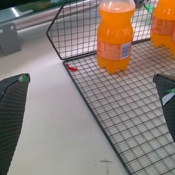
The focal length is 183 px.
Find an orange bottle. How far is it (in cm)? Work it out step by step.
Pixel: (115, 27)
Edges: (99, 24), (132, 26)
Size in pixels = √((132 - 99)² + (26 - 24)²) = 33 px
Physical size ≈ 5.4 cm
Distance = focal length × physical size / size in pixels = 183 × 5.4 / 33 = 29.9 cm
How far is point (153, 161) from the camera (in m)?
0.21
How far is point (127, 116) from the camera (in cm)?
26.1
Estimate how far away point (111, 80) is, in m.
0.33
